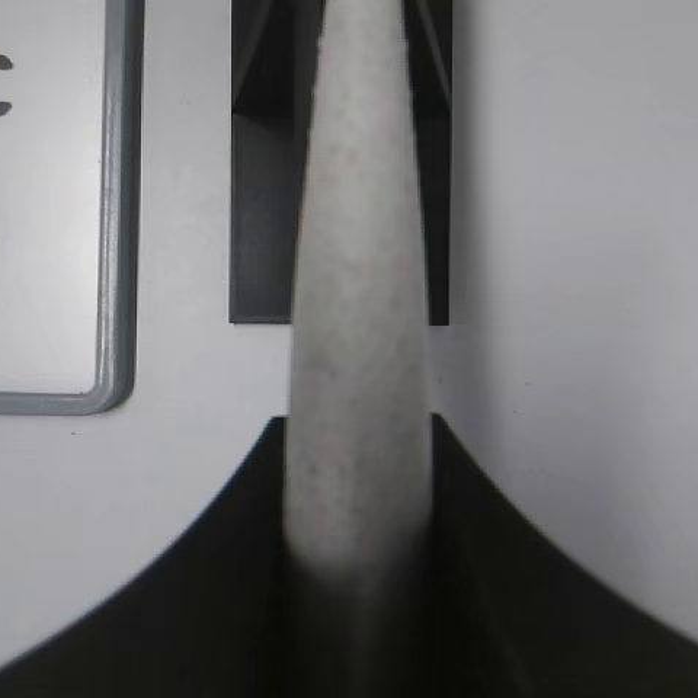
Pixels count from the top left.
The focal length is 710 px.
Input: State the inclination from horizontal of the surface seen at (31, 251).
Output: About 0°
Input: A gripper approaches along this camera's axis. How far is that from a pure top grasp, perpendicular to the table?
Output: About 3°
